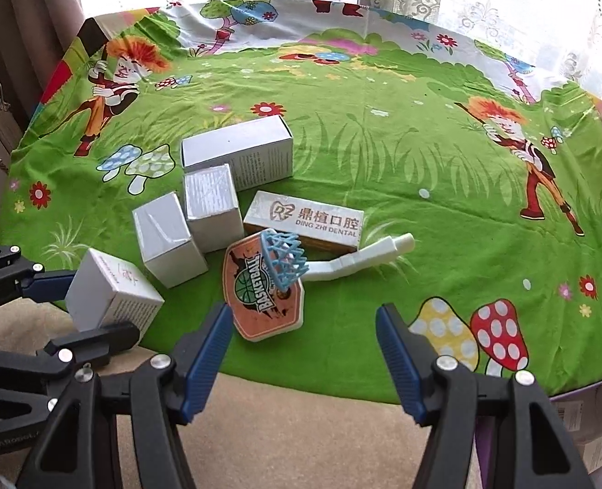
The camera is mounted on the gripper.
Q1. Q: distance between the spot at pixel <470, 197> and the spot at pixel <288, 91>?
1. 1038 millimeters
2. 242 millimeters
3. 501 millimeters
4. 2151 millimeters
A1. 2

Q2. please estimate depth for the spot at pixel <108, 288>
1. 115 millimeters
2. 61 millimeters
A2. 1

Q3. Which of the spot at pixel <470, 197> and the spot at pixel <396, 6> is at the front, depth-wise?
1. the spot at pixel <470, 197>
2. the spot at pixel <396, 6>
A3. 1

